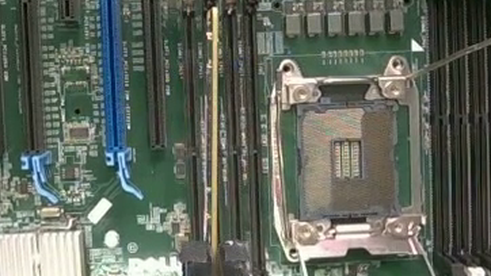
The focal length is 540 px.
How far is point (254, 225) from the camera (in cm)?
26.9
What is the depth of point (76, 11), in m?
0.26
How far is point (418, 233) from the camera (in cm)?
27.0
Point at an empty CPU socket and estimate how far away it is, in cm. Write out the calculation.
Location: (347, 160)
Opposite edges: (347, 106), (349, 216)
Size in pixels = √((349 - 347)² + (216 - 106)²) = 110 px
Physical size ≈ 5.6 cm
Depth = focal length · physical size / size in pixels = 540 · 5.6 / 110 = 27.5 cm
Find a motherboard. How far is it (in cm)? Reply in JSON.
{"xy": [75, 106], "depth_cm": 26.9}
